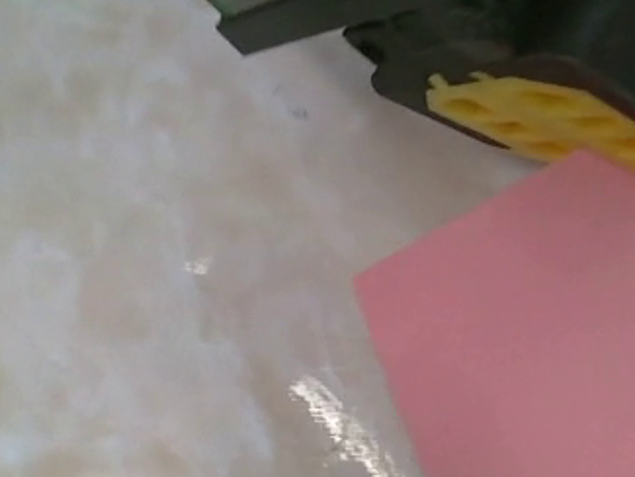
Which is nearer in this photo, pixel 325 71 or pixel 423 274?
pixel 423 274

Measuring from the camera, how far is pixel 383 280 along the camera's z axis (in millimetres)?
193

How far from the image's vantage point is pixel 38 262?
0.686 feet

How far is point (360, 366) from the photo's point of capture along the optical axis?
0.185m

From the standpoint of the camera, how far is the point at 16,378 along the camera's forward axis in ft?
0.642

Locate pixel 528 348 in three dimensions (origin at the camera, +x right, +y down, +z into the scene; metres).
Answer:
(0.050, 0.026, 0.180)

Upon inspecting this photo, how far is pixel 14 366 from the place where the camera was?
197 mm

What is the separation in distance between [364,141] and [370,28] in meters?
0.074

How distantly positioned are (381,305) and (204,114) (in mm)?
77

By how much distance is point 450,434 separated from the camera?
175mm

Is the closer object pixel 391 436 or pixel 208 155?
pixel 391 436

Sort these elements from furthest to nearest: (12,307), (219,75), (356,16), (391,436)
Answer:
(219,75)
(12,307)
(391,436)
(356,16)

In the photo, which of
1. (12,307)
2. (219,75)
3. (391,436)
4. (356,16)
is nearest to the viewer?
(356,16)

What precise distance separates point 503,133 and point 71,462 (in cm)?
12.7

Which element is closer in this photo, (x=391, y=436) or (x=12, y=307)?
(x=391, y=436)

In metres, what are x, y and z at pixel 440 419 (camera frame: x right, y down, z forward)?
(0.029, 0.042, 0.176)

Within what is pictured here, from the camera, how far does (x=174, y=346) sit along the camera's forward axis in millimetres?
193

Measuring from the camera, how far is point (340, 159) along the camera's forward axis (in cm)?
20.9

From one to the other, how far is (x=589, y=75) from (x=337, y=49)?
116 mm

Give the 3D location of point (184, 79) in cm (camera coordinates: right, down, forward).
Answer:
(-3.8, -4.5, 22.7)

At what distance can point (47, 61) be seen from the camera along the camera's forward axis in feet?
0.778

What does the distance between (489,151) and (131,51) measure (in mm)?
108
